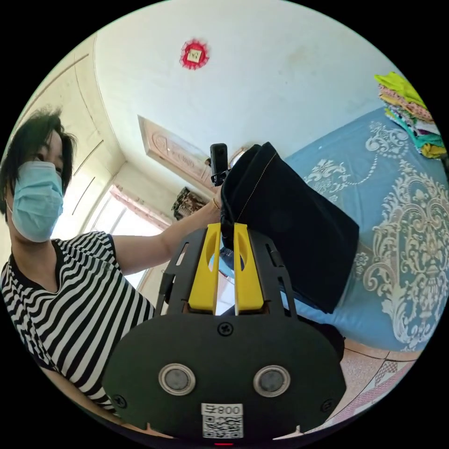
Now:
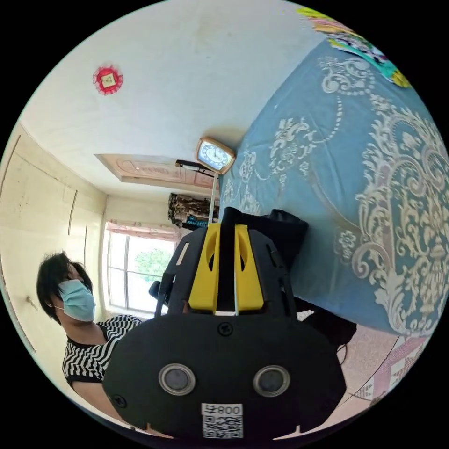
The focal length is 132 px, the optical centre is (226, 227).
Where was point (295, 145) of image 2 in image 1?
[329, 181]
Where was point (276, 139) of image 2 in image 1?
[312, 172]
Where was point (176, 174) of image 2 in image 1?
[199, 172]
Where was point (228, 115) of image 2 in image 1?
[276, 138]
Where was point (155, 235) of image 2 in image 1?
[151, 219]
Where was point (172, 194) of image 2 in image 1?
[185, 189]
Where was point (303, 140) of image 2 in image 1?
[338, 179]
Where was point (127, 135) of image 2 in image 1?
[178, 113]
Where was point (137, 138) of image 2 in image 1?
[186, 121]
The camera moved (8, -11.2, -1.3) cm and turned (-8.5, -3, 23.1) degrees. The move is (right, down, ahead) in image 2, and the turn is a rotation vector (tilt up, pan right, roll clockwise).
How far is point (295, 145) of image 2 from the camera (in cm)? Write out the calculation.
Match in image 1: (329, 181)
Lens distortion: too large to triangulate
Estimated depth ≈ 36.8 cm
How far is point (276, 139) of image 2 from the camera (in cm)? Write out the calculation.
Match in image 1: (312, 172)
Lens distortion: too large to triangulate
Estimated depth ≈ 47.4 cm
